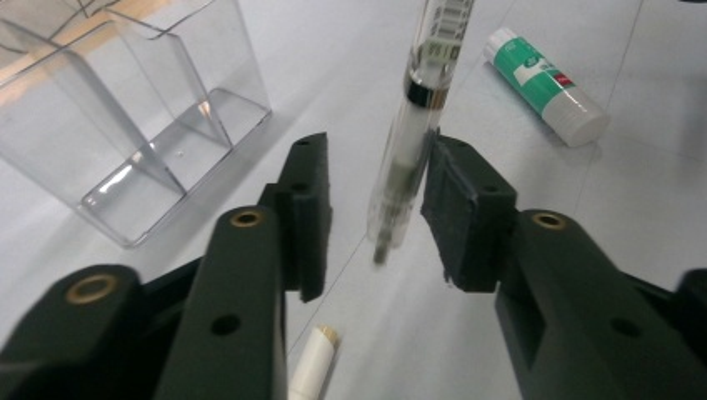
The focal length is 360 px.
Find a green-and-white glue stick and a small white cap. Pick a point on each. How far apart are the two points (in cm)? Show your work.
Green-and-white glue stick: pixel (546, 85), depth ≈ 21.7 cm
Small white cap: pixel (312, 367), depth ≈ 14.8 cm
Offset in the image plane ≈ 19.1 cm
Depth offset = 21.7 - 14.8 = 6.9 cm
Straight-line distance = sqrt(offset in the image plane^2 + depth offset^2) = sqrt(19.1^2 + 6.9^2) = 20.3 cm
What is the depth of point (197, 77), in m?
0.186
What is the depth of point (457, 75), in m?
0.262
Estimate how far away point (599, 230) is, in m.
0.185
